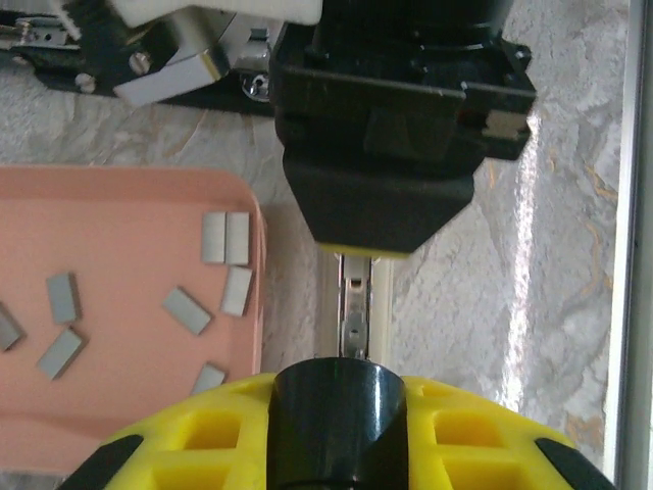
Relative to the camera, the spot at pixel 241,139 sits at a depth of 22 cm.
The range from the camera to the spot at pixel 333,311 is 21 cm.
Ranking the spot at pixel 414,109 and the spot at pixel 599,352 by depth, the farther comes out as the spot at pixel 599,352.
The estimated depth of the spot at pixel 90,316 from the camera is 21 cm.
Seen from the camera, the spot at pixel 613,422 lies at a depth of 19 cm.
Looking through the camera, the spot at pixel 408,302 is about 20 cm away.
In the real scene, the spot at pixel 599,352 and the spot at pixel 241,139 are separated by 21 cm, point to point.
